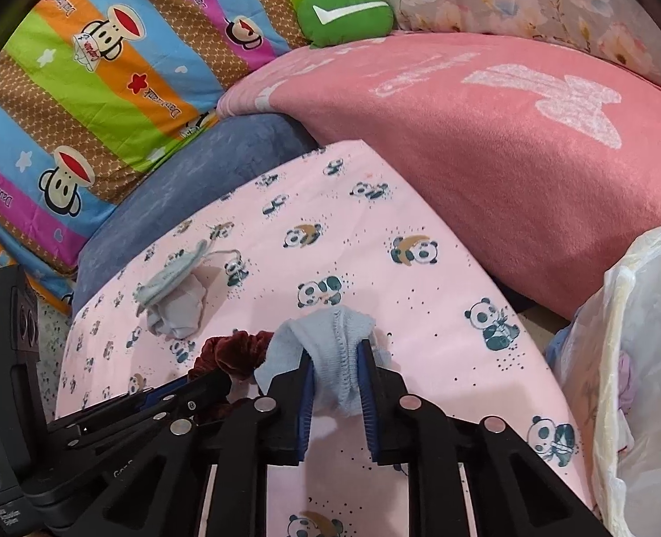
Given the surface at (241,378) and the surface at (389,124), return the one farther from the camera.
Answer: surface at (389,124)
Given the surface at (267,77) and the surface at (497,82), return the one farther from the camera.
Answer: surface at (267,77)
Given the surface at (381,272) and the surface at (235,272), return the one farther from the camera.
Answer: surface at (235,272)
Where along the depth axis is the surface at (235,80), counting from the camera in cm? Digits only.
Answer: 74.3
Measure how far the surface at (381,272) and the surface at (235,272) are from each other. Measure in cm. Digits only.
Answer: 13.7
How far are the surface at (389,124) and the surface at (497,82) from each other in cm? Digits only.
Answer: 16.2
